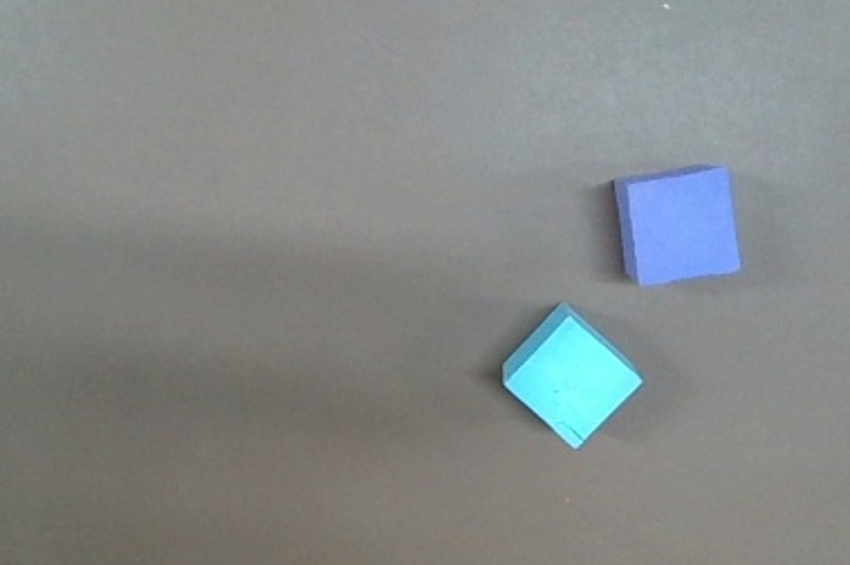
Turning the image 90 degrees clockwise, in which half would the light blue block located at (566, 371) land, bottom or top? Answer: bottom
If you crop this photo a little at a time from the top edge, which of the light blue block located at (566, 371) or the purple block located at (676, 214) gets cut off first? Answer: the purple block
